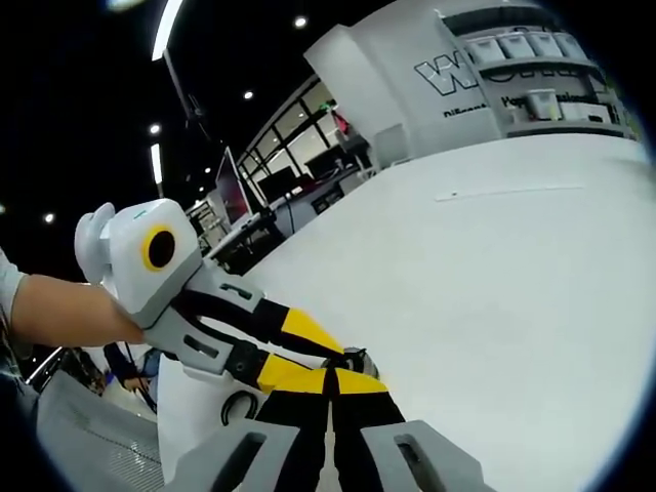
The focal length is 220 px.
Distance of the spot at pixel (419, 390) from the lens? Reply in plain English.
Around 112 millimetres.
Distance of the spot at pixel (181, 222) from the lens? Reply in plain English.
Around 114 millimetres.
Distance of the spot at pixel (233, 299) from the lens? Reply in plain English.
Around 140 millimetres.
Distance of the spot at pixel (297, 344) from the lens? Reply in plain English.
Around 138 millimetres.
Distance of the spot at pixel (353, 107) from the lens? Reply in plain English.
Around 1936 millimetres.
